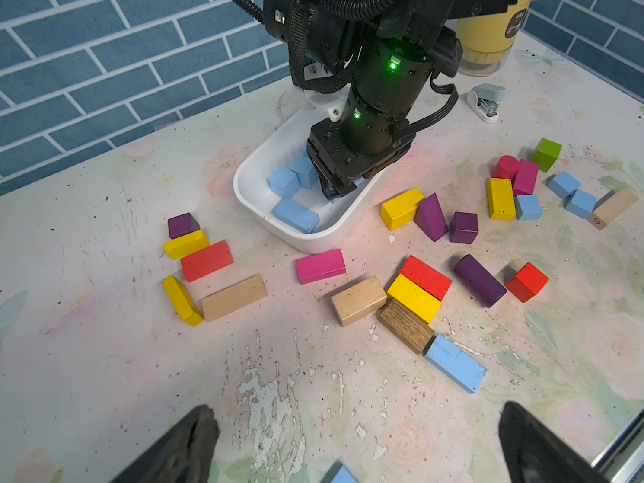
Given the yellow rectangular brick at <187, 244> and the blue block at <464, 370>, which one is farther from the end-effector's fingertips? The yellow rectangular brick
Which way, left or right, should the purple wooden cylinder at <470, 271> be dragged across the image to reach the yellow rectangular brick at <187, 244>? Left
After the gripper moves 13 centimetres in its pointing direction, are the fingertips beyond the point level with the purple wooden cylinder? No
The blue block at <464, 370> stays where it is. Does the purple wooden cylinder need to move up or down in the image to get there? Down
